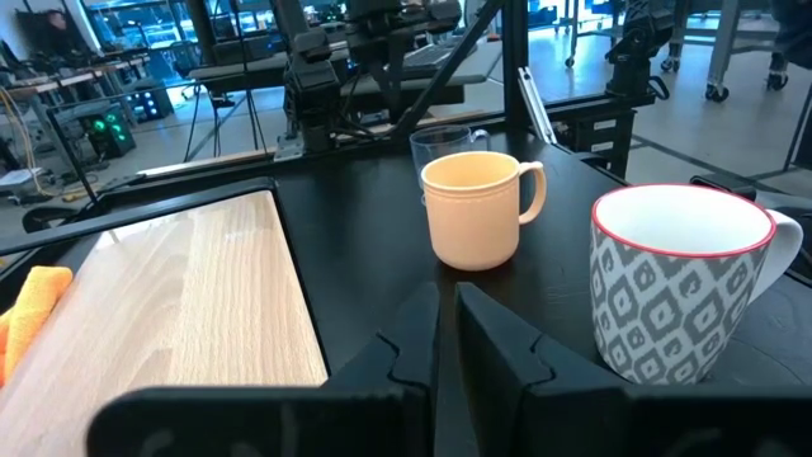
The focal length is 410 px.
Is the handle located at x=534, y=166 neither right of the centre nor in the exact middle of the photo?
no
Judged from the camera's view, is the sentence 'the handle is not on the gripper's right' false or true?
false
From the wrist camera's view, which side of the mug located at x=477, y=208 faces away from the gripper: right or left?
right
